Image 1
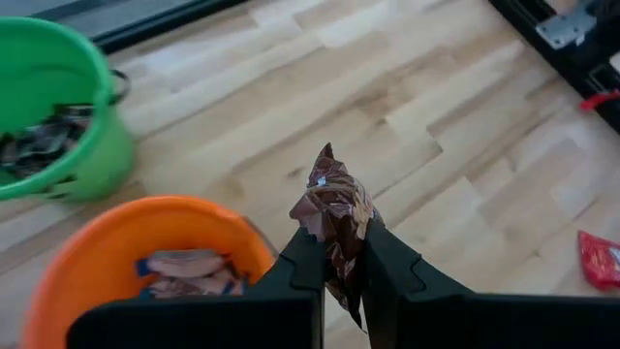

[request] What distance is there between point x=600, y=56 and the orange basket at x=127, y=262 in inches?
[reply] around 28.2 in
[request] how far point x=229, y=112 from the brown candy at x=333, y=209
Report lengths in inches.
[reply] around 14.2 in
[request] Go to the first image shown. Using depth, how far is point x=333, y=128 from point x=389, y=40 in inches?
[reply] around 7.5 in
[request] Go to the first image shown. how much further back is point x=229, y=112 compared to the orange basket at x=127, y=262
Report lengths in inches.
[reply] around 5.6 in
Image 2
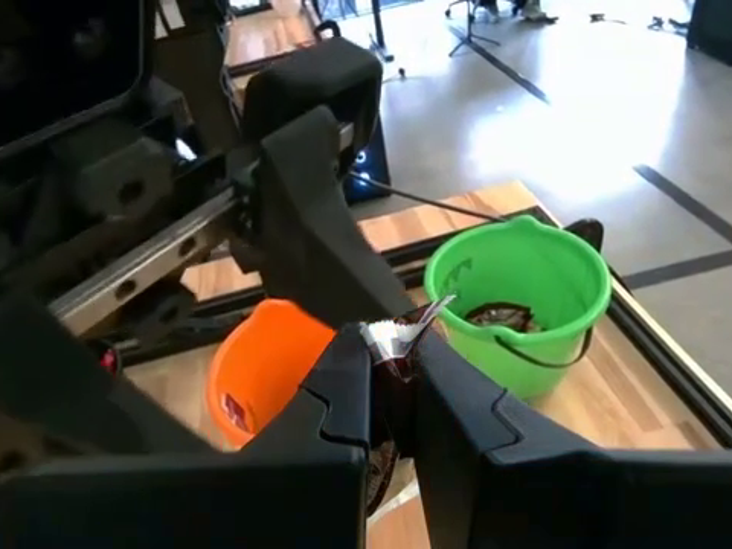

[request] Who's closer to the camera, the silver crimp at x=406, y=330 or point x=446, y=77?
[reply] the silver crimp at x=406, y=330
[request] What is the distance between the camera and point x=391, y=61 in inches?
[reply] around 157.9 in
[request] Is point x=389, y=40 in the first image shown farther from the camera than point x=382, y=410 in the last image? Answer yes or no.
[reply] yes
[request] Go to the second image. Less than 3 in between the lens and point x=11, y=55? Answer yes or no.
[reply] no
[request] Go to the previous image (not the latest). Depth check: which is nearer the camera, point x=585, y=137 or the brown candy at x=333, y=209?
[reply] the brown candy at x=333, y=209
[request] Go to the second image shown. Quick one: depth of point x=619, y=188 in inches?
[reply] around 88.0 in
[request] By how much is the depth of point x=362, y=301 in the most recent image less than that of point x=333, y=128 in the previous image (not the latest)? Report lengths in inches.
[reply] 12.1 in
